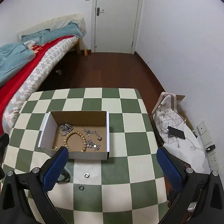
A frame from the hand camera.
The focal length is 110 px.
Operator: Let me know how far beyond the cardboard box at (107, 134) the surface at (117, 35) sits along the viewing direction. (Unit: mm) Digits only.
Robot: 1525
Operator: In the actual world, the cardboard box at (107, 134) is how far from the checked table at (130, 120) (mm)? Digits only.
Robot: 145
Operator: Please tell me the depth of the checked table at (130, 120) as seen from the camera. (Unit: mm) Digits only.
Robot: 374
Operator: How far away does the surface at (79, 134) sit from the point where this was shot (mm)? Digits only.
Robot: 321
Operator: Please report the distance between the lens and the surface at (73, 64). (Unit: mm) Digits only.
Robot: 1621
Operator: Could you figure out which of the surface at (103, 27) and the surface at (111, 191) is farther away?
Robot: surface at (103, 27)
